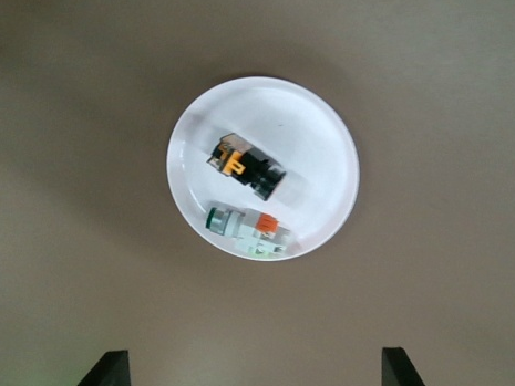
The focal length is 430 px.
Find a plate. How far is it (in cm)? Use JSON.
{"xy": [277, 115], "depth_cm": 40.0}
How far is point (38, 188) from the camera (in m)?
0.463
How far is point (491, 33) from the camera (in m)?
0.357
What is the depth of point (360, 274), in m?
0.455
